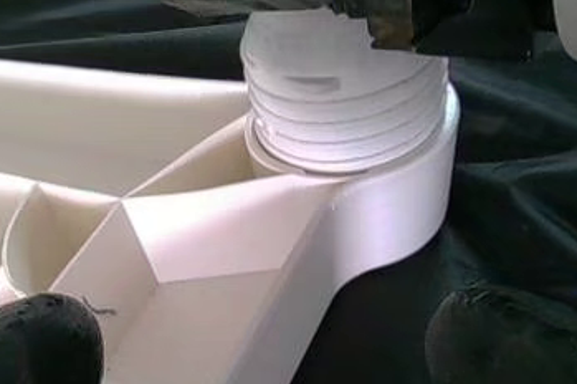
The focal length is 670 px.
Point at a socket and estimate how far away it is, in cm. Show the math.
Position in the image: (356, 168)
Opposite edges: (248, 92), (448, 92)
Size in pixels = 448 - 248 = 200 px
True size ≈ 5.5 cm
Depth = focal length × true size / size in pixels = 670 × 5.5 / 200 = 18.4 cm
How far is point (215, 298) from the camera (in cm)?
20.8
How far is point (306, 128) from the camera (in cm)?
18.1
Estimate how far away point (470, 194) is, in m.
0.224
